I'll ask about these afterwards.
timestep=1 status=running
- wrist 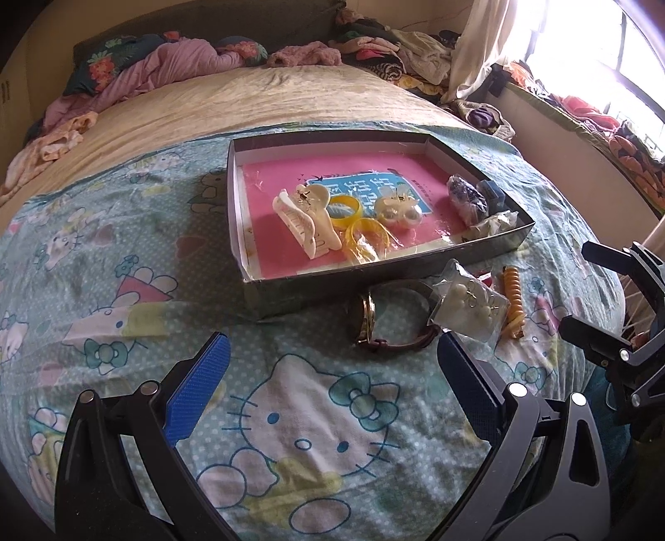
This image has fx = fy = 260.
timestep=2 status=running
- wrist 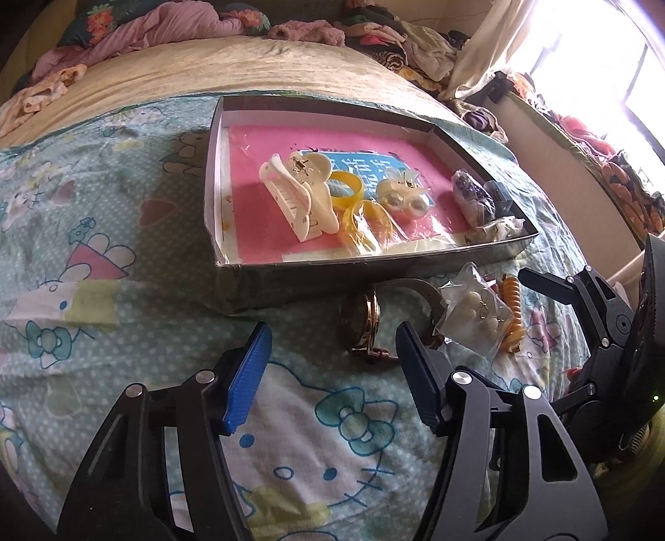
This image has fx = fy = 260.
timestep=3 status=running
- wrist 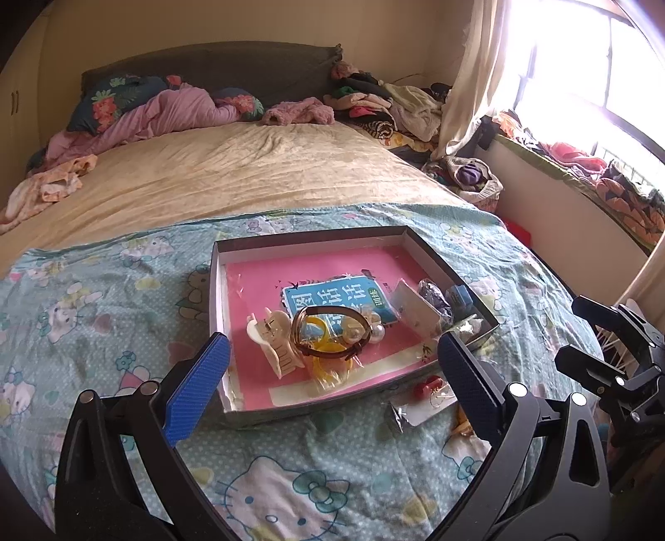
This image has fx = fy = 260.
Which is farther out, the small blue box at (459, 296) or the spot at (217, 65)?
spot at (217, 65)
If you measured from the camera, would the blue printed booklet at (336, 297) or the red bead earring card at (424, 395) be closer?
red bead earring card
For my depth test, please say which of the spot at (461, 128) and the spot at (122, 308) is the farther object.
spot at (461, 128)
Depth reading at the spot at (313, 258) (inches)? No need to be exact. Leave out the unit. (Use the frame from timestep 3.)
14
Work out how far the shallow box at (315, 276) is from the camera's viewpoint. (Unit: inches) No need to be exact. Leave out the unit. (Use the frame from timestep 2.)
5
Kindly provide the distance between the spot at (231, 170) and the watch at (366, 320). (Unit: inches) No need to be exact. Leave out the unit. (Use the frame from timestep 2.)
6
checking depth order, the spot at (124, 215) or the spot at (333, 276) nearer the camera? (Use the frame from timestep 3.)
spot at (333, 276)
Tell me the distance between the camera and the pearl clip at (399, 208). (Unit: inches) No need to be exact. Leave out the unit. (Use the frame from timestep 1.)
9
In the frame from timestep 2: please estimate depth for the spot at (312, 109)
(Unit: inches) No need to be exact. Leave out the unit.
10
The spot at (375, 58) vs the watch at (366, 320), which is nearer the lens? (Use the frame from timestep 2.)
watch at (366, 320)
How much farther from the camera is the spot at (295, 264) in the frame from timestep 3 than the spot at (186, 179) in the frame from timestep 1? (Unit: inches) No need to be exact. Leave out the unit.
3
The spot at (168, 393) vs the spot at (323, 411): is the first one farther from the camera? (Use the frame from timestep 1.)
No
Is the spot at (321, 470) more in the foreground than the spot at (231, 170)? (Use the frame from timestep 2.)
Yes
